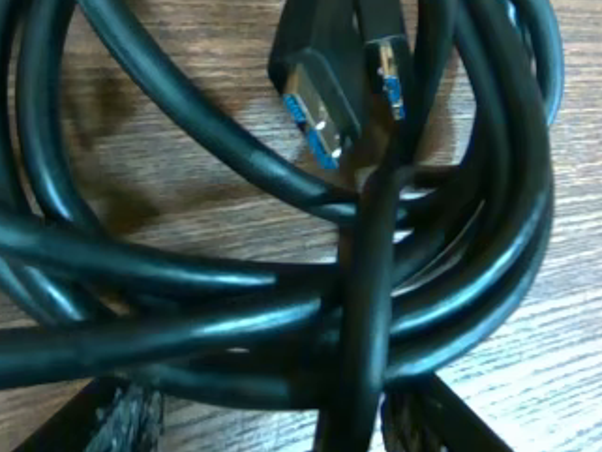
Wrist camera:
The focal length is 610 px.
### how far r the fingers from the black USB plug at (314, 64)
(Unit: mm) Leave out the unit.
50

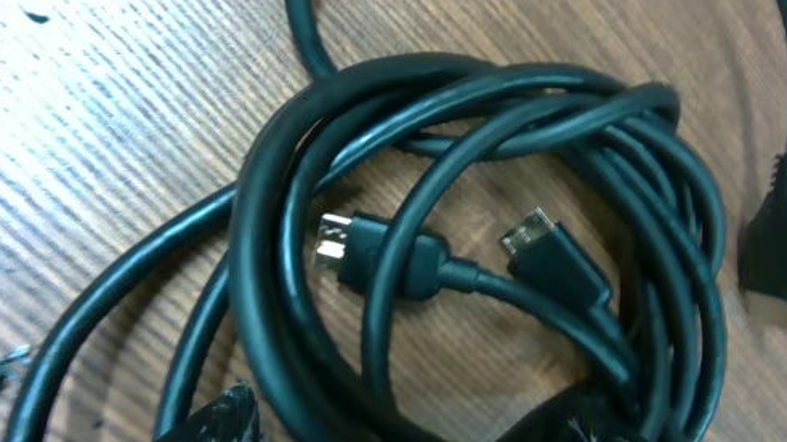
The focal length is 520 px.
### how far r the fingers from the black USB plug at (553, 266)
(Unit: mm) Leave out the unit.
50

